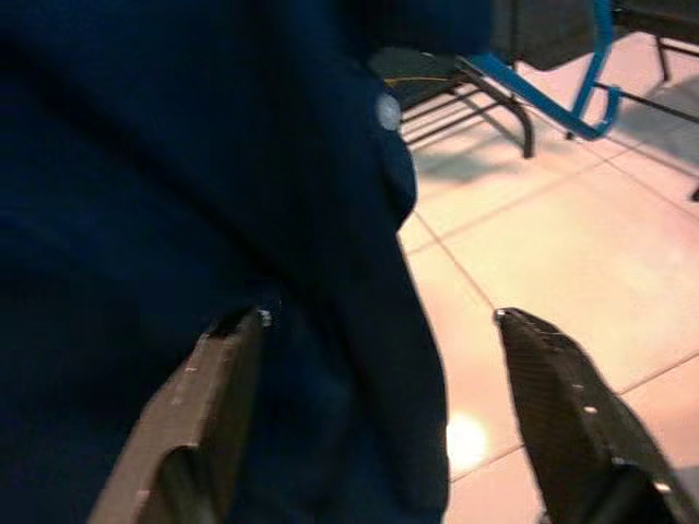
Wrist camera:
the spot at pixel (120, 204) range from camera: 9.4 cm
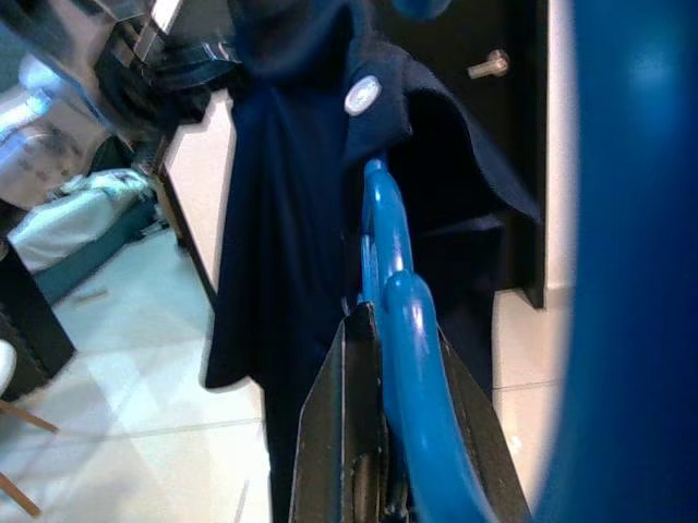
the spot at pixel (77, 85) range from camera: 21.4 cm
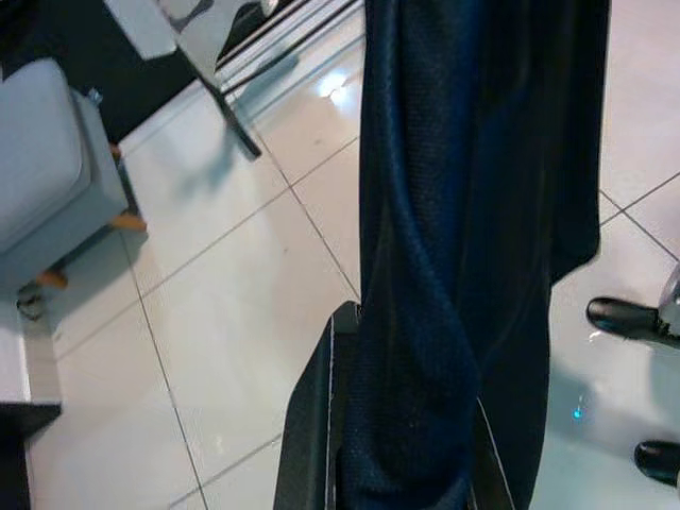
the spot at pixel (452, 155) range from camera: 6.3 cm
